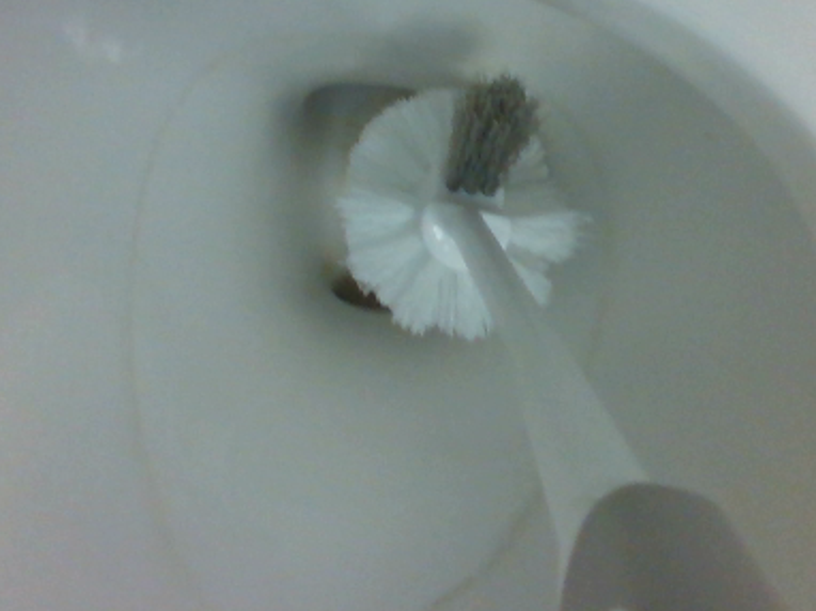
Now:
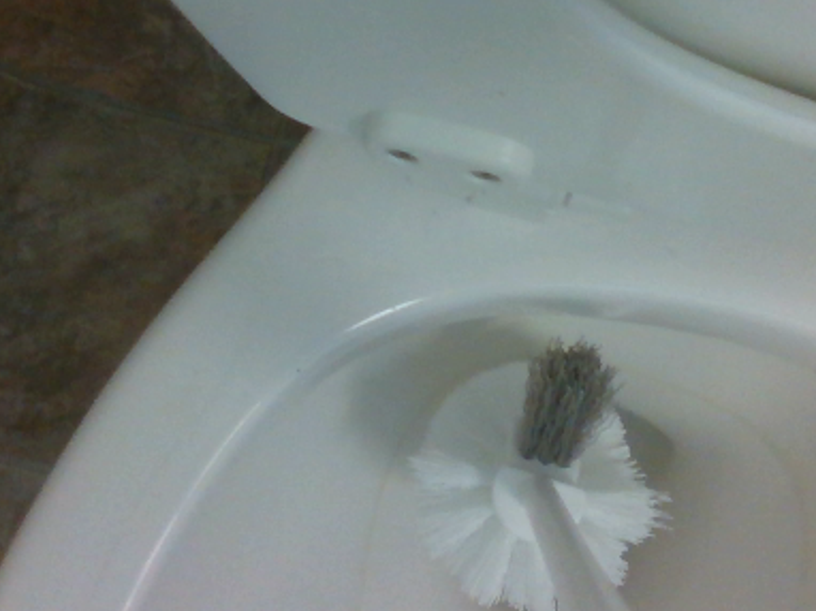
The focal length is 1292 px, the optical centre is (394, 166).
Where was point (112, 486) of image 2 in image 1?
out of view
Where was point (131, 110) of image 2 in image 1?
out of view
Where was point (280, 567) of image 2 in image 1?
out of view
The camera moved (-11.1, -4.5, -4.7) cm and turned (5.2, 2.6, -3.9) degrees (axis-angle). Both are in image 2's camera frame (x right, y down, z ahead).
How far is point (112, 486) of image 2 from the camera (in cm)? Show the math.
In image 1: out of view, so can't triangulate
Estimated depth ≈ 32.3 cm
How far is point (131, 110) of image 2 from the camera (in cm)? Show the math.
In image 1: out of view, so can't triangulate
Estimated depth ≈ 68.7 cm
